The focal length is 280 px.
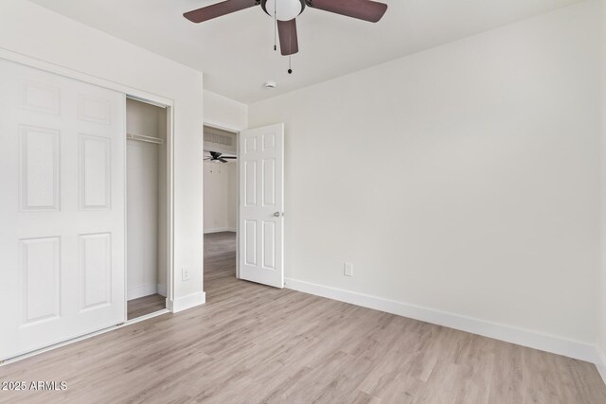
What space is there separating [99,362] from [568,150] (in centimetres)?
377

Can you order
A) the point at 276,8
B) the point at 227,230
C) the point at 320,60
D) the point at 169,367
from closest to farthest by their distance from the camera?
the point at 276,8
the point at 169,367
the point at 320,60
the point at 227,230

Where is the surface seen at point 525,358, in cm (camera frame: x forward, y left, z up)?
(209, -166, -117)

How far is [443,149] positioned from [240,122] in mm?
2753

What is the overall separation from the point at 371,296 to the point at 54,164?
313 centimetres

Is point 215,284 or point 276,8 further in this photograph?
point 215,284

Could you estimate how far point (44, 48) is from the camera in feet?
6.98

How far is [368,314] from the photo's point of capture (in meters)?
2.89

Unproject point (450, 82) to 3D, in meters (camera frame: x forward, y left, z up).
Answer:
(2.59, -1.36, 1.10)

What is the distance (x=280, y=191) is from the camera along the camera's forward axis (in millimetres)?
3660

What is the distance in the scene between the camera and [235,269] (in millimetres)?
4707

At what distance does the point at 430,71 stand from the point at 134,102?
3236mm

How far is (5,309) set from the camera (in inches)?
78.4

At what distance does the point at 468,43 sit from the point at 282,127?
83.4 inches

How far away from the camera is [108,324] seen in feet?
8.24

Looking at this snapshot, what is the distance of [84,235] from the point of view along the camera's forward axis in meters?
2.38

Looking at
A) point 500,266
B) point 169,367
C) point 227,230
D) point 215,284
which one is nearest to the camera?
point 169,367

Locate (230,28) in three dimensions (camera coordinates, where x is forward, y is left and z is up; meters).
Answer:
(2.35, 0.61, 1.45)

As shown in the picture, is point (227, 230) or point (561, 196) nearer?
point (561, 196)

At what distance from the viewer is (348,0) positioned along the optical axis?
162cm

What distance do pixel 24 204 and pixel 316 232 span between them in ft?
8.79

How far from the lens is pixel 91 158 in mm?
2418

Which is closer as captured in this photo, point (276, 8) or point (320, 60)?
point (276, 8)
